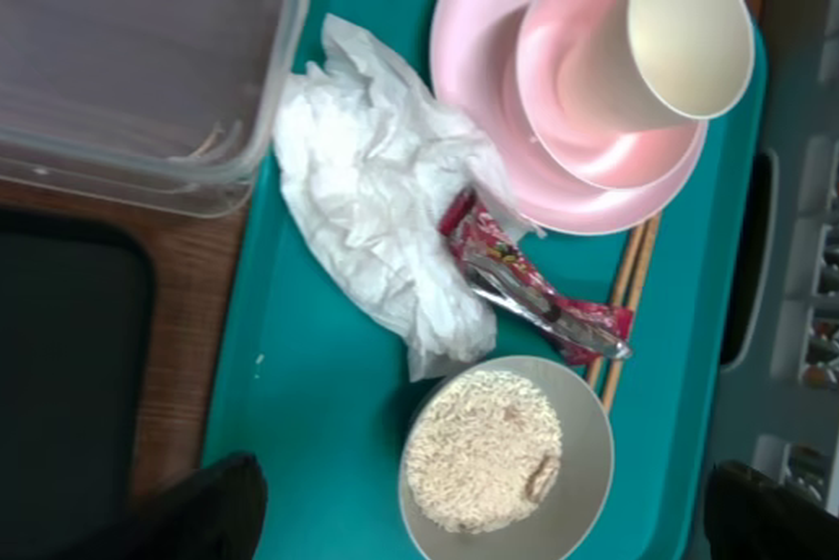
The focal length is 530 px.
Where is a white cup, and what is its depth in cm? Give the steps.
Pixel: (657, 72)
Opposite edges: (560, 65), (752, 65)
Apparent size = 752 - 560 = 192 px
Actual size ≈ 10.0 cm
Distance = focal length · actual size / apparent size = 530 · 10.0 / 192 = 27.6 cm
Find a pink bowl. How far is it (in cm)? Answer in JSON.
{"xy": [618, 160], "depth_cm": 33.2}
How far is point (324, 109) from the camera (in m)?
0.257
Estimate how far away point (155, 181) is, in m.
0.250
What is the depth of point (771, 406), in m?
0.323
